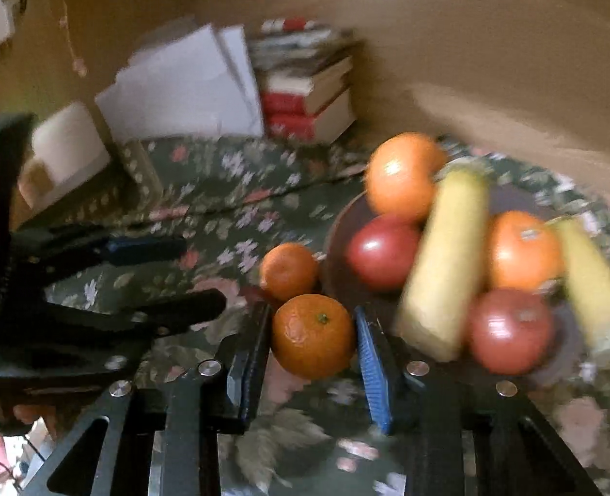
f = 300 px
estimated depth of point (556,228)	152 mm
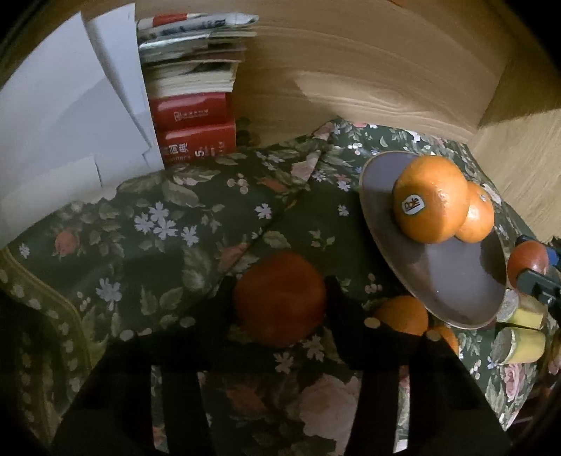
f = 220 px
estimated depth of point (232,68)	122 mm
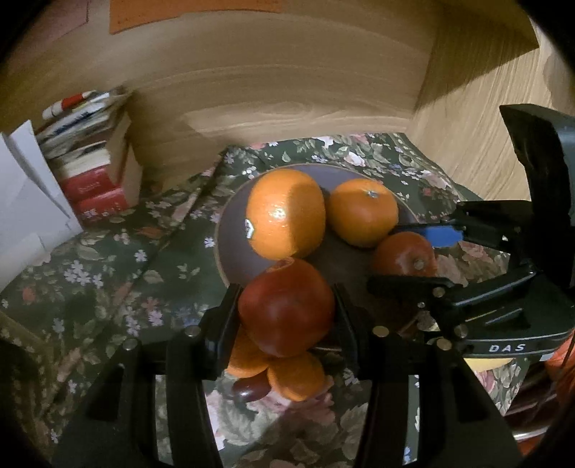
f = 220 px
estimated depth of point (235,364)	106 mm
